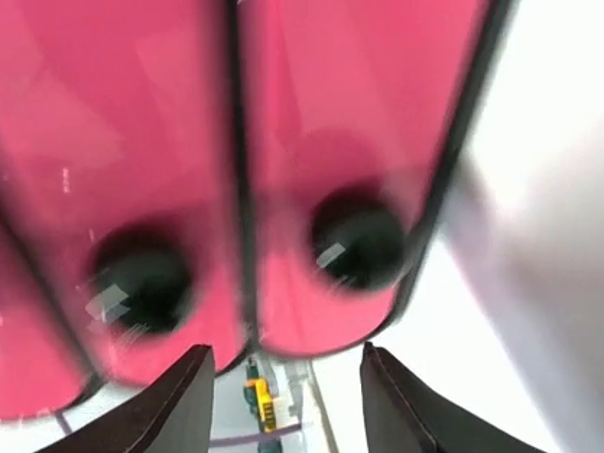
camera range to the surface at (312, 178): 15cm.
the surface at (522, 387) camera depth: 15cm.
the round black knob seen at (140, 280) depth: 14cm.
measured depth of the surface at (221, 372): 23cm.
viewer distance to the surface at (158, 381): 11cm.
